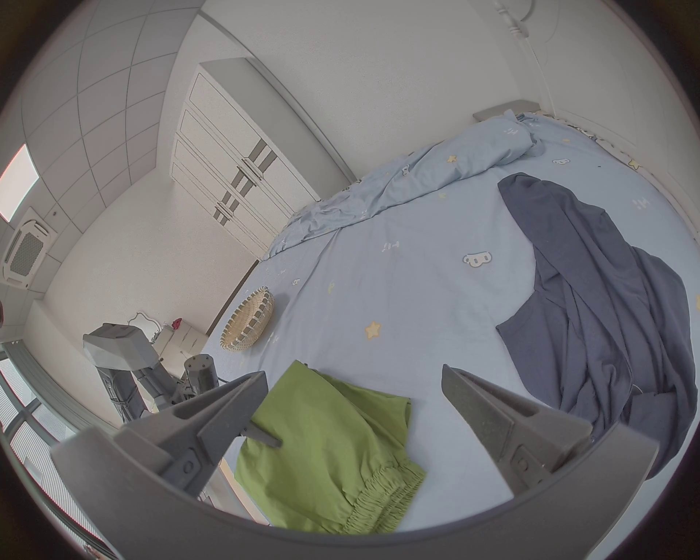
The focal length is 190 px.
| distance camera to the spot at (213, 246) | 289.4 cm |
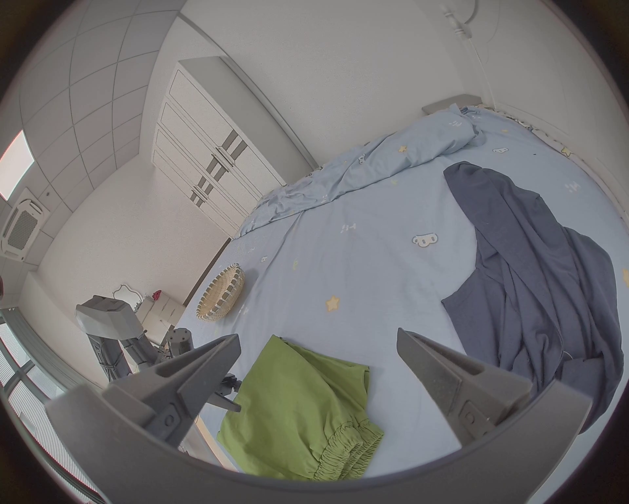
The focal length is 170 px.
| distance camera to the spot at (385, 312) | 27.2 cm |
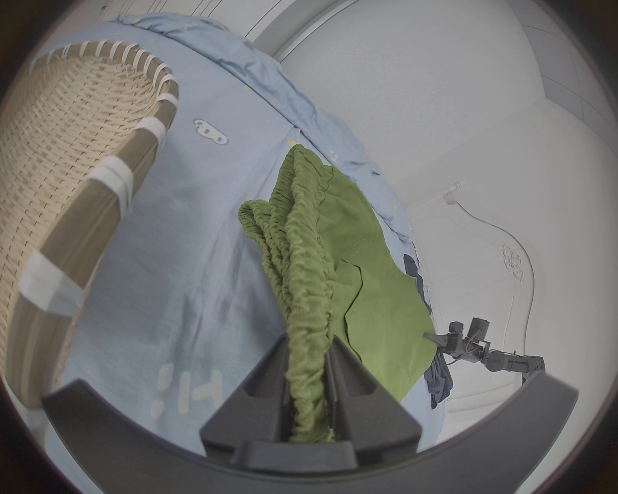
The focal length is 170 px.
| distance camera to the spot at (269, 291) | 14.0 cm |
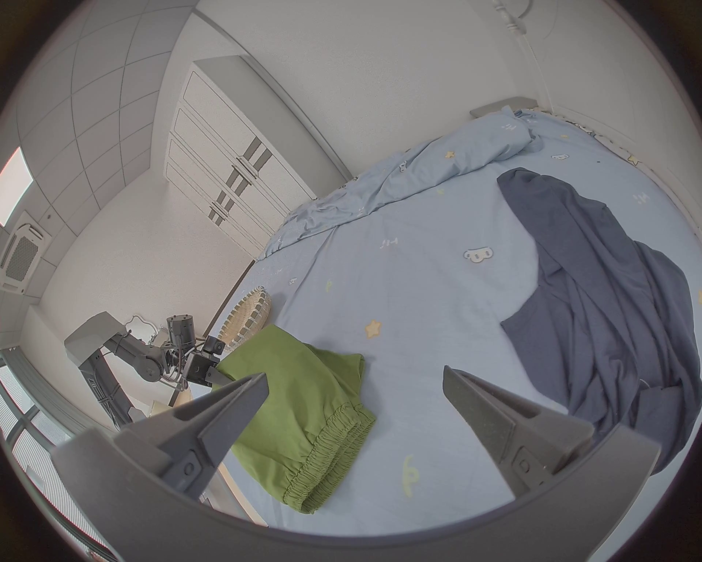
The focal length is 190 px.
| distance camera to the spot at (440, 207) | 44.7 cm |
